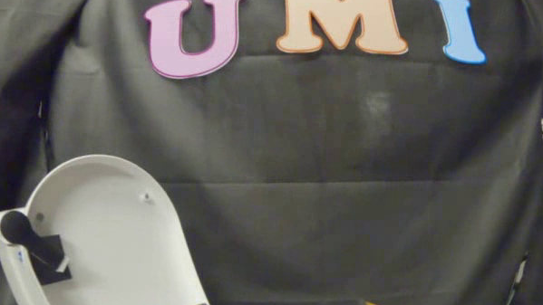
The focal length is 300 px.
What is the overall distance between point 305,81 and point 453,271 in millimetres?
744

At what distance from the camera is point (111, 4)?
2.544 feet

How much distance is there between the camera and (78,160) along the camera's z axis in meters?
0.400

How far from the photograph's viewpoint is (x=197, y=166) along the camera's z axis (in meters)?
0.748

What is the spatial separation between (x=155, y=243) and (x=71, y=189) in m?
0.230

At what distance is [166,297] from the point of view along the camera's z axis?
0.512 m

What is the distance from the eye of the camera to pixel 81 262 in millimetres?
378

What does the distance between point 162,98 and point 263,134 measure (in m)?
0.300

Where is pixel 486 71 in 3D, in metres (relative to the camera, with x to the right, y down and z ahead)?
(0.640, -0.320, 0.706)

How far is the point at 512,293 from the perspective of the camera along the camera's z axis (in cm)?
70.8

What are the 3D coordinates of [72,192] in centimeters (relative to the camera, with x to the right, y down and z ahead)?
(-31.7, 5.8, 39.1)

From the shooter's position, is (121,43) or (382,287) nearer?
(382,287)

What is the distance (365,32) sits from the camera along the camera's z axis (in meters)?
0.704

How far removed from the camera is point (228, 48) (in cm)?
74.0

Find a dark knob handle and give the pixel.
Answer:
(31, 243)

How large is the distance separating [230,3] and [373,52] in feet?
1.358
